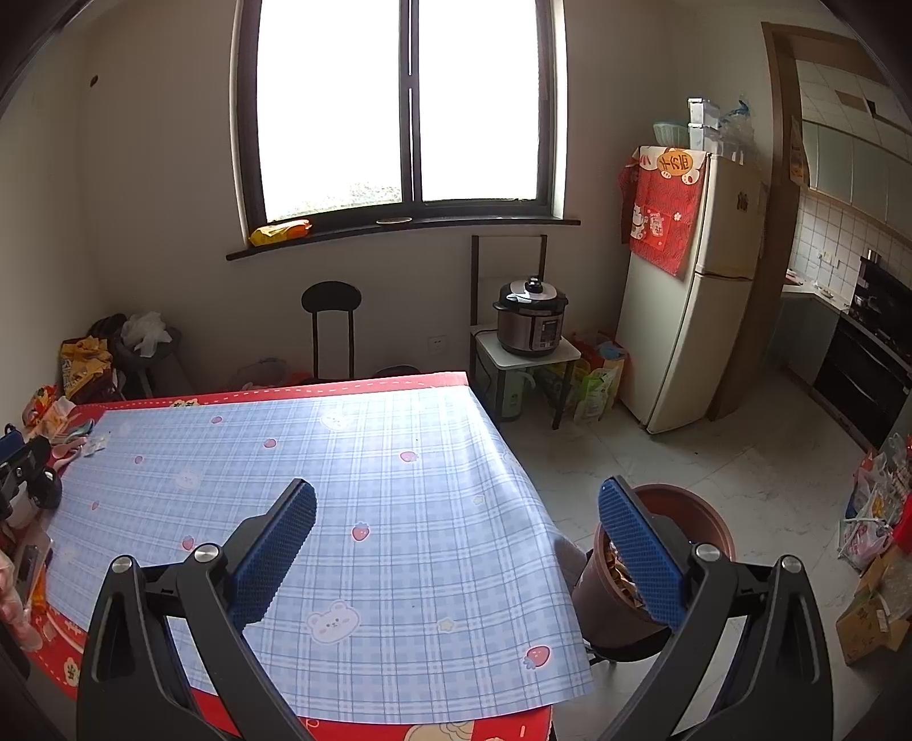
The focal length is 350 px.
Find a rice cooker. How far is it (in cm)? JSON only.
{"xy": [530, 307], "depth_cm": 127.2}
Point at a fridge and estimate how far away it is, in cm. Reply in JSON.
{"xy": [679, 325], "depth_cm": 128.7}
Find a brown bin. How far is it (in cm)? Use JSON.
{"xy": [609, 621], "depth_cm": 41.4}
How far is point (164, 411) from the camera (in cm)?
66.1
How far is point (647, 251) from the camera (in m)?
1.36
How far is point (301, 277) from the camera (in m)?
1.32
